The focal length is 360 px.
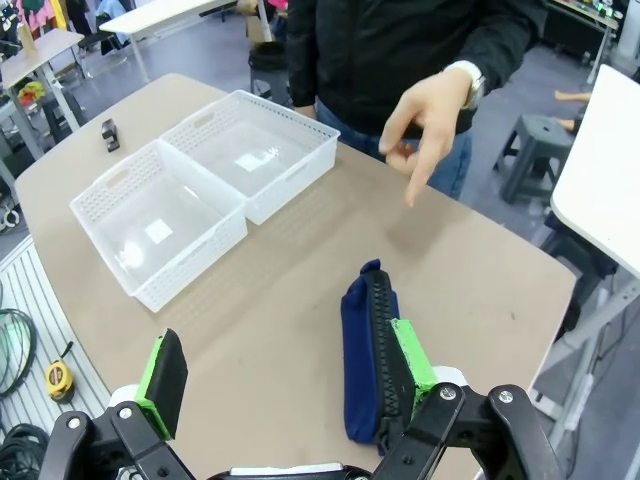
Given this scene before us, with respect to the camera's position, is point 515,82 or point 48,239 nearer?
point 48,239

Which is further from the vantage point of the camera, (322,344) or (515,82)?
(515,82)

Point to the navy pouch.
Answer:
(362, 341)

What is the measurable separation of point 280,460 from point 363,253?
321 millimetres

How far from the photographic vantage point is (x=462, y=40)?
512mm

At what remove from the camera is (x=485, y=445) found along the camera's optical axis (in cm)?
9.0

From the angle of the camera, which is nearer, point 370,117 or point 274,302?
point 274,302

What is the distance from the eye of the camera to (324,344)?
47.8cm

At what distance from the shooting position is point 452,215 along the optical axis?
1.889ft

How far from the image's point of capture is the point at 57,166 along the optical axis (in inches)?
29.30

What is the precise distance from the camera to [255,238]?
0.591 m

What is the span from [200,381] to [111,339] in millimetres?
160

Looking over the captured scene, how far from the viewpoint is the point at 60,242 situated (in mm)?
603

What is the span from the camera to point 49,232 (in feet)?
2.043

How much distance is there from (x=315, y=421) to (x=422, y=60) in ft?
1.953

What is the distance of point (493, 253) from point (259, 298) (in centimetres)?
36.7

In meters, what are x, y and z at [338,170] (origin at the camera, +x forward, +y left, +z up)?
(0.672, -0.045, 0.151)

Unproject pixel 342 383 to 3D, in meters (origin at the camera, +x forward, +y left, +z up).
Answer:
(0.446, -0.036, -0.169)
